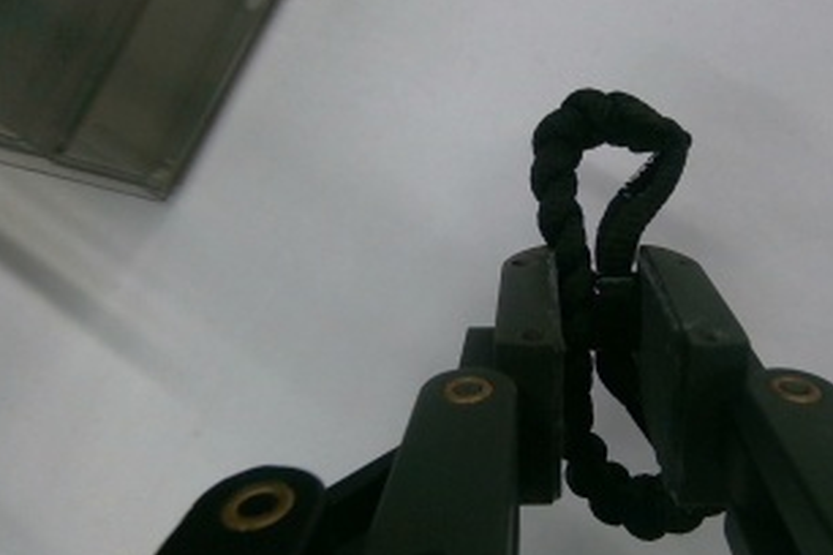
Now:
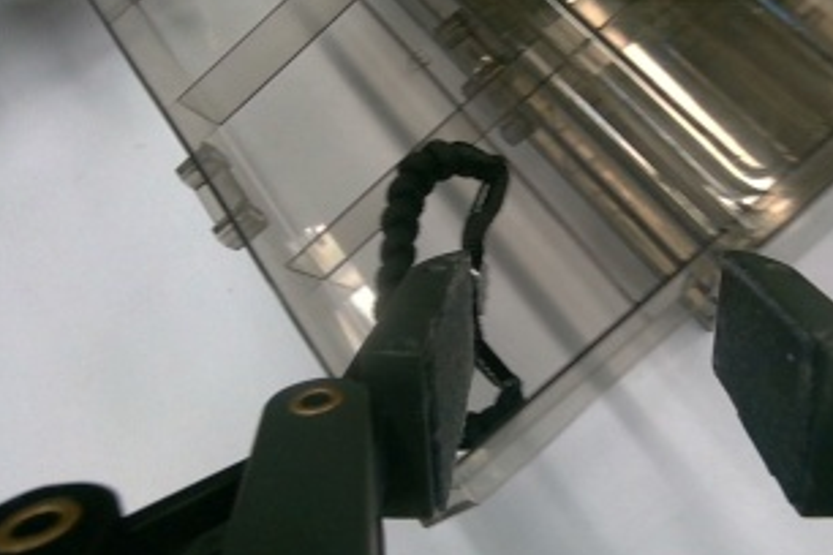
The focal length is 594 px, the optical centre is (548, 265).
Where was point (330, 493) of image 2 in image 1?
on the gripper
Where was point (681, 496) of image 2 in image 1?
[195, 407]
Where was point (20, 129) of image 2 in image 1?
out of view
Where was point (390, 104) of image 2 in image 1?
out of view
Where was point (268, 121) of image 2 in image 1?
out of view
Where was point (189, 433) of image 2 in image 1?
out of view
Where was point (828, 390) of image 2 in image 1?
on the gripper
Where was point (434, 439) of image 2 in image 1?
on the gripper
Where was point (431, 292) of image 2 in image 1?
on the gripper
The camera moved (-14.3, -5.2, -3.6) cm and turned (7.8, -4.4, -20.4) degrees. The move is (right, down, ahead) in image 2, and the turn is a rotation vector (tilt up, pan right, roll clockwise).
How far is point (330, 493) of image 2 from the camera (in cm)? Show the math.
Same point in image 1: it moves with the camera, so can't triangulate
Depth by eye ≈ 5.5 cm
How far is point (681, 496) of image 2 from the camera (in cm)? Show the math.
Same point in image 1: (195, 407)
Lens distortion: small
Corrected for the turn = (195, 407) rotated by (-7.8, 4.4, 20.4) degrees = (205, 361)
Disparity in x = 205 - 681 = -476 px
Pixels from centre = 205 - 548 = -343 px
Depth = (focal length · move right - pixels from centre · move ahead) / disparity = (594 · (-14.3) - (-343) · (-3.6)) / (-476) = (-8494.2 - 1234.8) / (-476) = -9729 / (-476) = 20.4 cm
